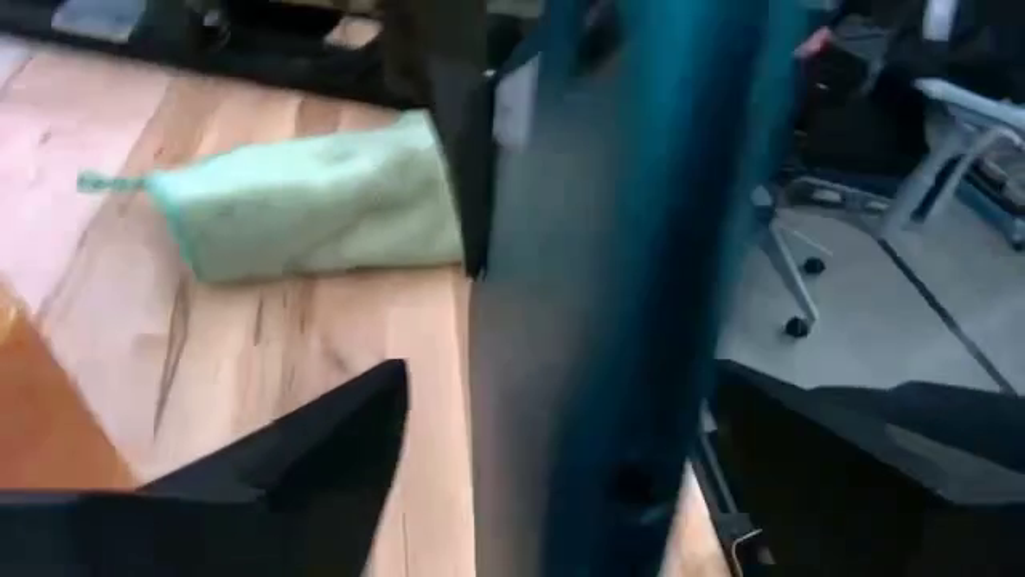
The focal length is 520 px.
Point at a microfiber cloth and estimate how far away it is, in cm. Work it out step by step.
Location: (322, 202)
Opposite edges: (257, 144), (281, 275)
Apparent size = sqrt((281 - 257)^2 + (275 - 144)^2) = 133 px
Physical size ≈ 8.4 cm
Depth = focal length * physical size / apparent size = 520 * 8.4 / 133 = 32.8 cm
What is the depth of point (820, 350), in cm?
168.6
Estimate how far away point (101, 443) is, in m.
0.170
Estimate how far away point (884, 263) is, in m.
2.218
